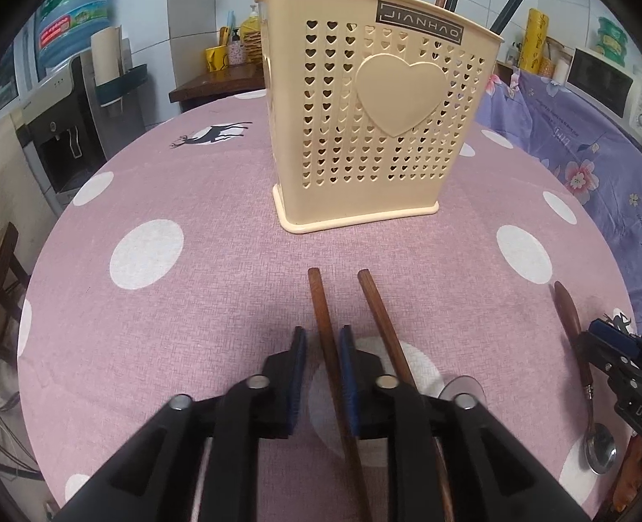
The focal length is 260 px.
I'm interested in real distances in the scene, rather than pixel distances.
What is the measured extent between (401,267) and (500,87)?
0.793m

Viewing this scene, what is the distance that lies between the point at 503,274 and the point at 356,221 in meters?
0.123

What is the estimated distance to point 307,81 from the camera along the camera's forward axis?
0.098 metres

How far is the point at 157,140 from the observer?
291mm

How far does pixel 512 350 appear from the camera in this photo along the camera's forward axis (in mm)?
123

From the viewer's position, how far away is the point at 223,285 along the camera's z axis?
14.7 cm

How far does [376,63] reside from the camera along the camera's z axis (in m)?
0.093

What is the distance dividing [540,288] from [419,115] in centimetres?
16.6

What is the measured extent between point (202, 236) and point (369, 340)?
134 mm

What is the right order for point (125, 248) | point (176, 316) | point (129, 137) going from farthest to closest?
1. point (129, 137)
2. point (125, 248)
3. point (176, 316)

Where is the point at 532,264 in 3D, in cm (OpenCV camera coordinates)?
(18.6, 0.2, 16.9)

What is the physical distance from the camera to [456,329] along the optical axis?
13.4 cm

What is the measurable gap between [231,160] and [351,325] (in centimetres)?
20.5

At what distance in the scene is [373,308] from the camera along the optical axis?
13.7 centimetres

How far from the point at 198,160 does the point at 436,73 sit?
24.3cm

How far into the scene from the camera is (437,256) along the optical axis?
168mm

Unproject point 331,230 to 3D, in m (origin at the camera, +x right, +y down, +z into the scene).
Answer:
(0.007, -0.022, 0.180)

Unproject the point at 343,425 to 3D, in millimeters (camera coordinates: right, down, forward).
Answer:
(10, 76, 101)

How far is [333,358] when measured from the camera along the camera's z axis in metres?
0.123

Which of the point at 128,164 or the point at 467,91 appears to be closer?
the point at 467,91

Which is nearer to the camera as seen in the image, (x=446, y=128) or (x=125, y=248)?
(x=446, y=128)

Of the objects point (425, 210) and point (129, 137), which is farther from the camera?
point (129, 137)

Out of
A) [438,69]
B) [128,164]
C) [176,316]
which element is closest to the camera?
[438,69]
